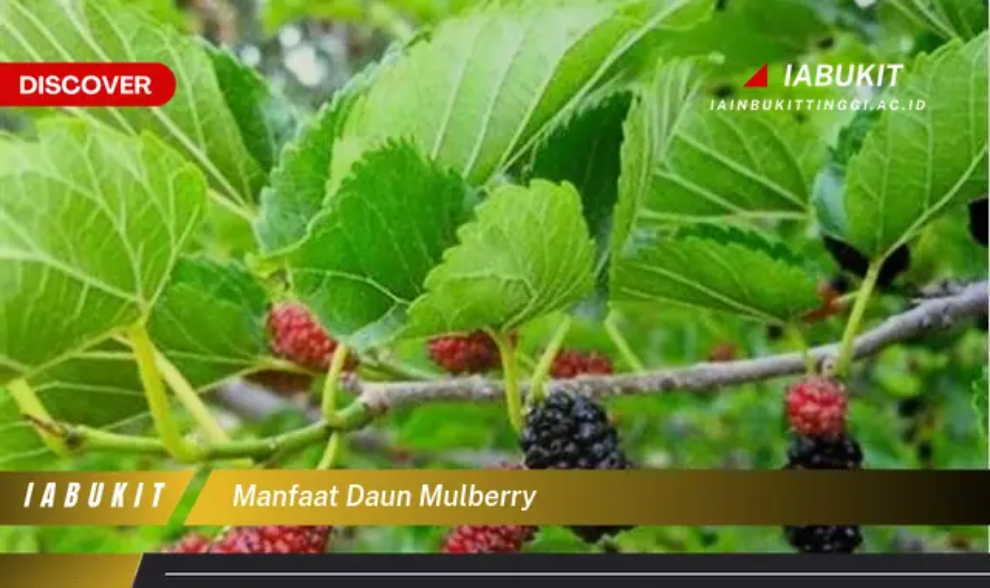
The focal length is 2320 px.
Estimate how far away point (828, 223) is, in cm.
40.2
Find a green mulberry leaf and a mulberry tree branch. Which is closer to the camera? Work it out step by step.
Green mulberry leaf: at (379, 243), depth ~ 35.2 cm
Mulberry tree branch: at (693, 375), depth ~ 42.5 cm
Compare the depths: 35.2 < 42.5
Closer: green mulberry leaf
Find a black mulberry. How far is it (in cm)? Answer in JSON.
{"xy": [573, 443], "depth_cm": 39.2}
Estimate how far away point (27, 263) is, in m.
0.345
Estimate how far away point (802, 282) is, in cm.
39.5
